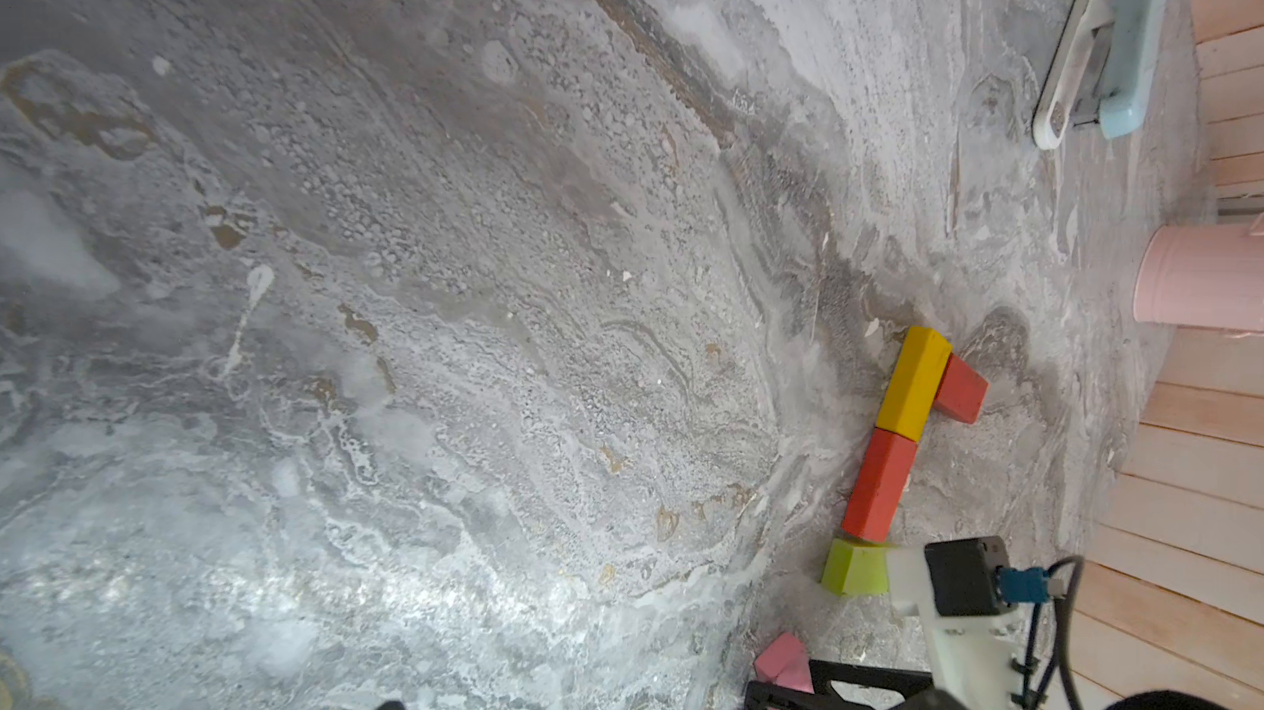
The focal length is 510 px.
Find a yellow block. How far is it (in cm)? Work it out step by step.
Location: (928, 348)
Edges: (896, 433), (933, 330)
Size in the image = sqrt((933 - 896)^2 + (433 - 330)^2) = 109 px
True size: about 5.9 cm
Distance from the camera = focal length * true size / size in the image = 510 * 5.9 / 109 = 27.6 cm
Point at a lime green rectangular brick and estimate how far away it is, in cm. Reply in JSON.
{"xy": [857, 576], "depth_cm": 30.4}
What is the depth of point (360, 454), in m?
0.152
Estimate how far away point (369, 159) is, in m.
0.136
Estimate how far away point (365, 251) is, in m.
0.141
